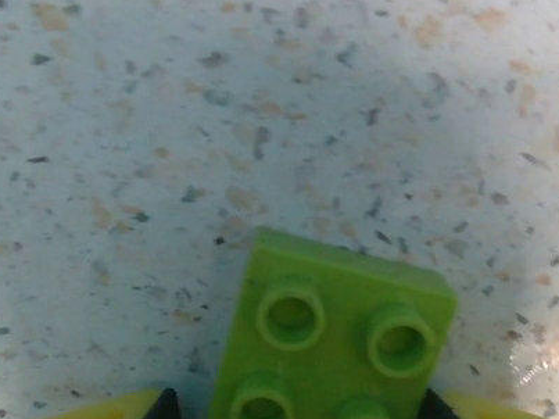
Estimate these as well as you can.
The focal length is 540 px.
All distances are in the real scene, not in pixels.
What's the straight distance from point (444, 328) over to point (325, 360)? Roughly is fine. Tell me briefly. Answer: Approximately 0.02 m.
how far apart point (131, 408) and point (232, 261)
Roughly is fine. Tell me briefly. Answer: Around 0.03 m, point to point.
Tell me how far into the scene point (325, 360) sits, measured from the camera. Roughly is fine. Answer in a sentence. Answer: The camera is 0.08 m from point (325, 360).
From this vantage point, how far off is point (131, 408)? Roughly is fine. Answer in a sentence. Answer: It's roughly 0.08 m from the lens.
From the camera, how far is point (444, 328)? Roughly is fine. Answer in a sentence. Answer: It's roughly 0.08 m from the lens.
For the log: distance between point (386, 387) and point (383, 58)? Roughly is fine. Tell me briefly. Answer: roughly 0.05 m
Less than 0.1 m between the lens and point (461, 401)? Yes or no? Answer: Yes
